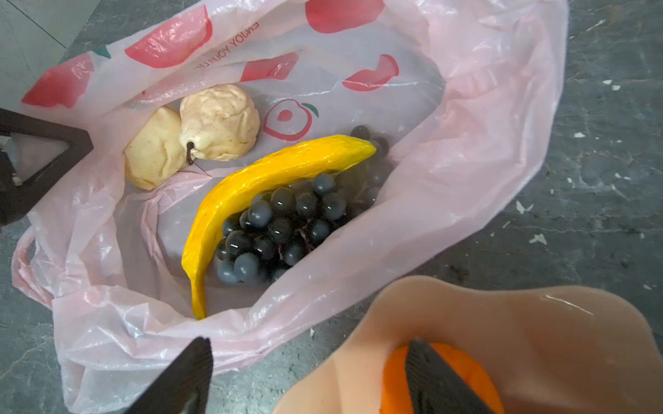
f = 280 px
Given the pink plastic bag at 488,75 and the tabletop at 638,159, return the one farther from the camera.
The tabletop, I'd say.
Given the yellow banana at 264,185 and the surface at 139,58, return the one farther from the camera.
The yellow banana at 264,185, I'd say.
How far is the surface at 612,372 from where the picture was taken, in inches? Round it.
Somewhere near 6 in.
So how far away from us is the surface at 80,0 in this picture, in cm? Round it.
It's about 42 cm away.
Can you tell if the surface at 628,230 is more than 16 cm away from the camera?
yes
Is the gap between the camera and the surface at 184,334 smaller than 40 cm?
yes
